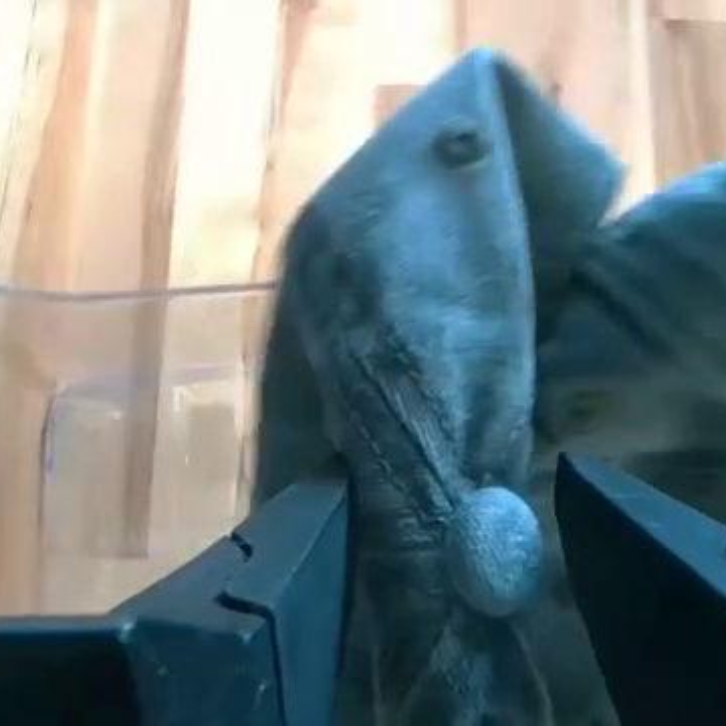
Query: alignment move for the grey hat at pixel <597, 343> (mm)? Roughly is fine.
Result: 29 mm to the right / 12 mm up
Query: how far do I still have to push forward to be even with the grey hat at pixel <597, 343>
[mm] Roughly is fine.
Result: 33 mm
